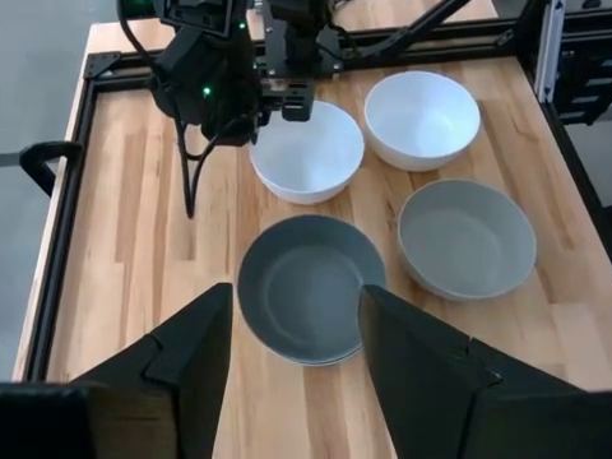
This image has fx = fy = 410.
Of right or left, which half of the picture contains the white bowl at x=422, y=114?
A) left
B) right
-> B) right
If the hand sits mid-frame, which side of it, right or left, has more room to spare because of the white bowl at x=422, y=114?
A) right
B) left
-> B) left
